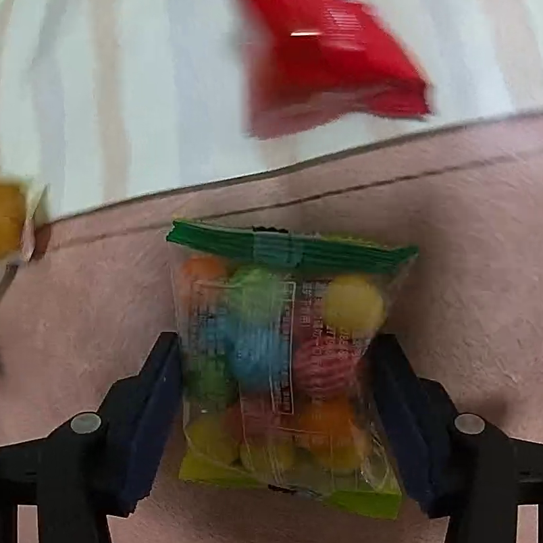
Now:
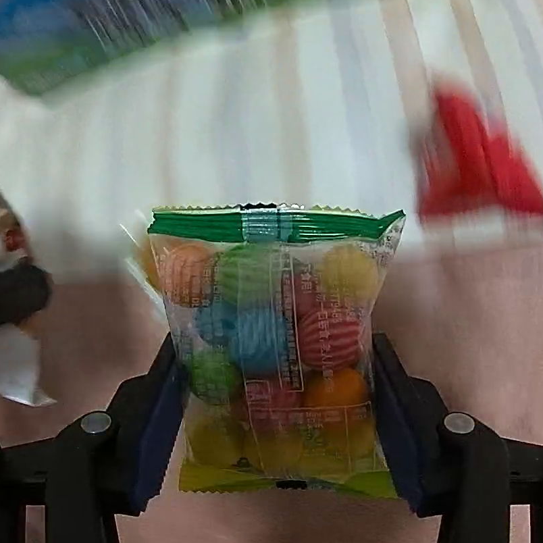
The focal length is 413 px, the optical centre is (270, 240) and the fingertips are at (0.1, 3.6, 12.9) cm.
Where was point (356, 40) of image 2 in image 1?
out of view
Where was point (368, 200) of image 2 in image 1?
[190, 123]
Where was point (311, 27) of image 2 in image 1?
out of view
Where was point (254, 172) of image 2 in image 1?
[68, 110]
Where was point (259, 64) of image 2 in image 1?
out of view
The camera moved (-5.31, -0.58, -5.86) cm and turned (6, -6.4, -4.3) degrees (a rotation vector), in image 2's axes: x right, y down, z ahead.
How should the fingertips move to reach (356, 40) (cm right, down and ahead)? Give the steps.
Match in image 1: out of view, so can't triangulate
Estimated depth ≈ 21.2 cm
Right of the camera ≈ 4.9 cm
Down from the camera ≈ -11.4 cm
From the fingertips = (right, down, depth) - fingertips = (4.9, -11.4, 21.2) - (0.1, 3.6, 12.9) = (4.8, -15.0, 8.3) cm
Between the fingers? no
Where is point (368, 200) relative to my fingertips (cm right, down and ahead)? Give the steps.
Match in image 1: (190, 123)
Lens distortion: small
Without the rotation = (190, 123) rotated by (-6, 6.4, 4.3) degrees = (245, 166)
Disparity in x = 245 - 368 = -123 px
Pixels from centre = 245 - 270 = -25 px
Depth = (focal length * move right - pixels from centre * move ahead) / disparity = (413 * (-5.31) - (-25) * (-5.86)) / (-123) = (-2193.03 - 146.5) / (-123) = -2339.53 / (-123) = 19.0 cm
Right of the camera = (x - centre x) * depth / focal length = (368 - 270) * 19.0 / 413 = 4.5 cm
Down from the camera = (y - centre y) * depth / focal length = (200 - 240) * 19.0 / 413 = -1.8 cm
From the fingertips = (right, down, depth) - fingertips = (4.5, -1.8, 19.0) - (0.1, 3.6, 12.9) = (4.4, -5.4, 6.1) cm
Between the fingers? no
